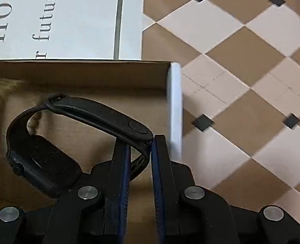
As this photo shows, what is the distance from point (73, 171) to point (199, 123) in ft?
0.38

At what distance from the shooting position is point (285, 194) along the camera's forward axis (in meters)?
0.20

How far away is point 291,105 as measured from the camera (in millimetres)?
206

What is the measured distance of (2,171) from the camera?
20.9cm

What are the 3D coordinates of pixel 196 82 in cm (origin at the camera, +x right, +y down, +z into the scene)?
(4.0, -3.3, 21.2)

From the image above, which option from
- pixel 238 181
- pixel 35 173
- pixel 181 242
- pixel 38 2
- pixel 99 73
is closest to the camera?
pixel 181 242

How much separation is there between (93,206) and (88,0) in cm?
20.8

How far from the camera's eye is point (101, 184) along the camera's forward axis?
93 mm

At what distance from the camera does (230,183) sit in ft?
0.67

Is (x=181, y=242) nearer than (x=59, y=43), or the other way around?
(x=181, y=242)

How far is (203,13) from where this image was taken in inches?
8.53

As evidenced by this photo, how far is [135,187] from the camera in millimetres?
202

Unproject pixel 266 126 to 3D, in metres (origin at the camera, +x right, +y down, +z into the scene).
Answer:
(0.100, 0.007, 0.206)

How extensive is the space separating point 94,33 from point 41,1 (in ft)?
0.24

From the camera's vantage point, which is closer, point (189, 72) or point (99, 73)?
point (99, 73)

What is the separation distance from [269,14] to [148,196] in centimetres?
20.0

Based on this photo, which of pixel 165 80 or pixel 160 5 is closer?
pixel 165 80

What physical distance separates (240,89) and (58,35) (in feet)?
0.57

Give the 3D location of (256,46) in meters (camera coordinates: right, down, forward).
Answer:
(0.098, -0.066, 0.212)

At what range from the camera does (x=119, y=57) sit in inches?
8.55

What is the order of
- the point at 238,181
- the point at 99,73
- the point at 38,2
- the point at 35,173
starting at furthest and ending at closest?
the point at 38,2 → the point at 238,181 → the point at 99,73 → the point at 35,173

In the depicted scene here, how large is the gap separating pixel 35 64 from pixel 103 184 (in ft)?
0.35

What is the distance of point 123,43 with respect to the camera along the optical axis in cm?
21.8
